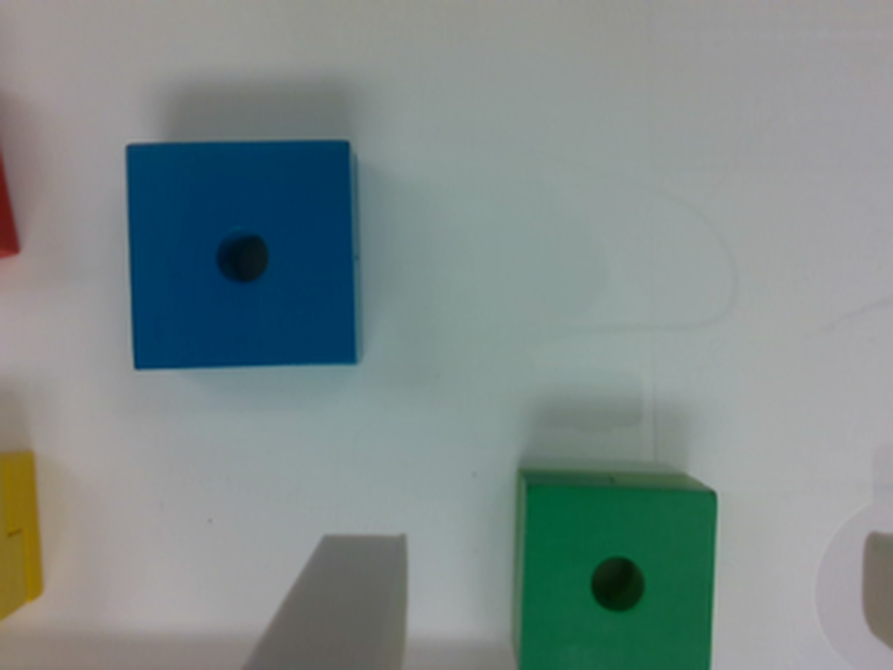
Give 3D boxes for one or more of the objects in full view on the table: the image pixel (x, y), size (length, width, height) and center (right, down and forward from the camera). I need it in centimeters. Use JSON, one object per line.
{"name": "blue cube", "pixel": [244, 252], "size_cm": [6.9, 6.9, 2.9], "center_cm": [-6.2, -2.5, 27.9]}

